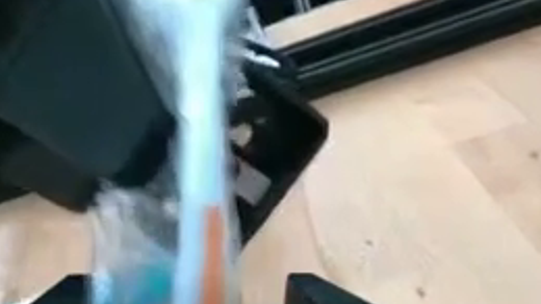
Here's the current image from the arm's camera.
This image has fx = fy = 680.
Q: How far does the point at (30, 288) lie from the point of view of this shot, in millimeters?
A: 408 millimeters
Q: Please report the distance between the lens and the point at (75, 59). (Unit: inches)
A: 4.1 inches
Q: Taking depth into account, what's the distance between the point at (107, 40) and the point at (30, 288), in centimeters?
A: 34.8 centimeters
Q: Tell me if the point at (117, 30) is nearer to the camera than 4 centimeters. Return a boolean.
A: False
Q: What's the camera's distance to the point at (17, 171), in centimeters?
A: 14.6 centimeters
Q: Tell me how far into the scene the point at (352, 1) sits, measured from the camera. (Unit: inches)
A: 26.0 inches
